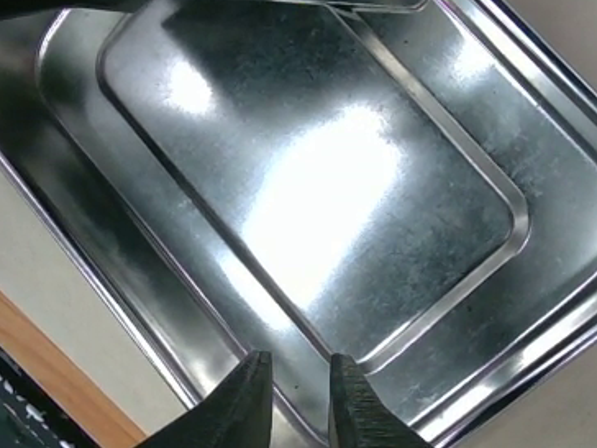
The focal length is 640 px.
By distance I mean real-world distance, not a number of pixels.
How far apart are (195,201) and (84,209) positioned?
4.3cm

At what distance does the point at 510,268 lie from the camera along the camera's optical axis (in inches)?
8.58

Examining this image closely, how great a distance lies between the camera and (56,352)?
291 millimetres

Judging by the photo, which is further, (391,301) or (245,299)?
(245,299)

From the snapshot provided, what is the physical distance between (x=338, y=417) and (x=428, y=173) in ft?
0.467

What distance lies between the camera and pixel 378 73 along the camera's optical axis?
0.235m

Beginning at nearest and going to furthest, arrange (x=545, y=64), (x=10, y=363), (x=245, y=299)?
(x=545, y=64)
(x=245, y=299)
(x=10, y=363)

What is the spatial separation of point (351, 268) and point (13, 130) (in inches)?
5.59

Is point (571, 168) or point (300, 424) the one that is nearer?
point (571, 168)

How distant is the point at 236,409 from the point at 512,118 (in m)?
0.156

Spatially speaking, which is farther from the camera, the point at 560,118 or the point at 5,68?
the point at 5,68

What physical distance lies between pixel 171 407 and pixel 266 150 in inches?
4.54

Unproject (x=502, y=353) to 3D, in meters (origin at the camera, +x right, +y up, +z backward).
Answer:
(0.072, -0.046, -0.218)

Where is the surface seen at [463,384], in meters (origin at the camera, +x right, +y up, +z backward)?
(0.059, -0.058, -0.223)

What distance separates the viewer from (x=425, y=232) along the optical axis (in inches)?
9.00

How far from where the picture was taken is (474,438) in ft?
0.729

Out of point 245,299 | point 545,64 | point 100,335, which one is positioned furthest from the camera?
point 100,335

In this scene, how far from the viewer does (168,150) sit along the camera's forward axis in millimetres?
266

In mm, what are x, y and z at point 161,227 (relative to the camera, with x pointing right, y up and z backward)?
(-56, -2, -267)

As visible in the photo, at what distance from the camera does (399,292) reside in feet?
0.762

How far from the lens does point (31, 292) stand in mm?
294

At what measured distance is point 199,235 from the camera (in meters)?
0.261

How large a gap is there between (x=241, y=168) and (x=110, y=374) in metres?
0.110
